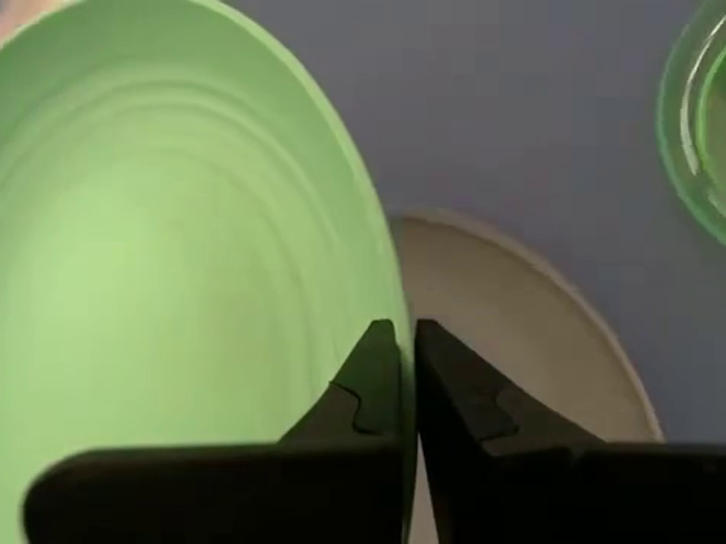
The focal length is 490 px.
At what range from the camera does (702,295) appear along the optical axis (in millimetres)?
213

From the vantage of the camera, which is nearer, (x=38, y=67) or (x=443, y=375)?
(x=443, y=375)

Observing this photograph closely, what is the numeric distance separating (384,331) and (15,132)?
5.62 inches

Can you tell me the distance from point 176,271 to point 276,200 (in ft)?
0.128

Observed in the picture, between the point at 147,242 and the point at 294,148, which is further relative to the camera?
the point at 147,242

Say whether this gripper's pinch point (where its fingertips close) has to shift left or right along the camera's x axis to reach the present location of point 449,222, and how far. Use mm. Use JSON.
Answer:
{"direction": "right", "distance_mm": 33}

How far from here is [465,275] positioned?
9.60 inches

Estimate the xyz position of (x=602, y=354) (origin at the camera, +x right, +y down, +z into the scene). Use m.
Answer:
(0.103, 0.035, 0.211)

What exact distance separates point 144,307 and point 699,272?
22.3 cm

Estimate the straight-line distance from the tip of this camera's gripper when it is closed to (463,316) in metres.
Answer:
0.140

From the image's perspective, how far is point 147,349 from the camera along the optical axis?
14.1 centimetres

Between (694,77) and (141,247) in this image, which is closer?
(141,247)

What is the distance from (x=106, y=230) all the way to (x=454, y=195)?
16.8cm

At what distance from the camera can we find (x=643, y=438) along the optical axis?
0.202 meters

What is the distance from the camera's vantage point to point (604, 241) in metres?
0.229

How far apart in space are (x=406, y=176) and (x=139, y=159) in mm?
153

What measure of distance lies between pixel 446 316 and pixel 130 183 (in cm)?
15.8

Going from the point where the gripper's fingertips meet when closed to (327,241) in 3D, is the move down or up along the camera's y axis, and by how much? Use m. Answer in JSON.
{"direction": "up", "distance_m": 0.026}

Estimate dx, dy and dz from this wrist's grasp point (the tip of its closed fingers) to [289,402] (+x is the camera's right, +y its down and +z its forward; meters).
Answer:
(-0.027, 0.014, 0.013)

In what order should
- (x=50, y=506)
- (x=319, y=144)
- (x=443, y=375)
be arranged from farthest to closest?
(x=319, y=144), (x=443, y=375), (x=50, y=506)

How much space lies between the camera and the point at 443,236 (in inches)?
9.49

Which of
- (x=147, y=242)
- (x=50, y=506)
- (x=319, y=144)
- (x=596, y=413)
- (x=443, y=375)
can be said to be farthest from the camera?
(x=596, y=413)

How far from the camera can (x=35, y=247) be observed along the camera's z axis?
15.8cm

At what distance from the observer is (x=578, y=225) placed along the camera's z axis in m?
0.234

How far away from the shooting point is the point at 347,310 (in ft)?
0.369

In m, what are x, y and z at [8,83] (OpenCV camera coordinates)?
(-0.111, -0.059, 0.149)

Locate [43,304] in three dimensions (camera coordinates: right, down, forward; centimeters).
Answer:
(-10.3, 1.1, 15.5)
